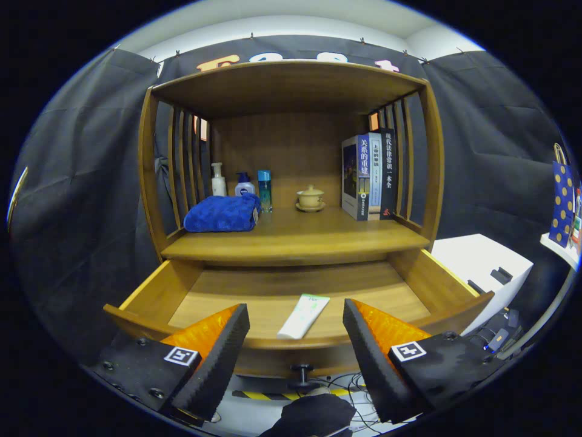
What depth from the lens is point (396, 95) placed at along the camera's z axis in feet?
1.16

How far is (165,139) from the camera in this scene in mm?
910

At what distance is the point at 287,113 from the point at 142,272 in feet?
3.55

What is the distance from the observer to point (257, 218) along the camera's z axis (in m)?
0.52

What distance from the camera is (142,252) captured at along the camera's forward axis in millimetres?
806

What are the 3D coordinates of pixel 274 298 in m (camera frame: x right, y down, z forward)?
(-0.033, 0.184, 0.371)

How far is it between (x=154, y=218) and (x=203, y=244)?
11.8 cm

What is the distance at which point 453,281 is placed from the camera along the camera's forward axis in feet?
0.75

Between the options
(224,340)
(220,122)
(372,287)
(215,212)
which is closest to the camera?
(224,340)

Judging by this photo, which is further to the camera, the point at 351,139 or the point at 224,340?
the point at 351,139

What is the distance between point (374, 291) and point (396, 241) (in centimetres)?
12.9

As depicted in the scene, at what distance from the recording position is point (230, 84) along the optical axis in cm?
31.3

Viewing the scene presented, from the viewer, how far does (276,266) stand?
0.49 metres

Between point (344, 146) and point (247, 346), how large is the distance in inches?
23.93

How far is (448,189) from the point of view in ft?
3.29

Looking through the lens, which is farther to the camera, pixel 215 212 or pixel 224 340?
pixel 215 212

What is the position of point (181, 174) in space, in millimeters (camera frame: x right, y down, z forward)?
(-265, -125, 420)

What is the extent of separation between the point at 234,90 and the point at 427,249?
1.902 feet

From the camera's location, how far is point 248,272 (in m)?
0.47

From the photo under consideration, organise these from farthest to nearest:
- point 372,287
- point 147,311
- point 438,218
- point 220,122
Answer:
point 220,122
point 372,287
point 438,218
point 147,311

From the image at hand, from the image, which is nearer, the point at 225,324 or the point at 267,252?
the point at 225,324

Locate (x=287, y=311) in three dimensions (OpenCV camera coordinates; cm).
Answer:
(-0.8, 19.7, 33.1)

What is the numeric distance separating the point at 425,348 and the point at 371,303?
0.32 meters
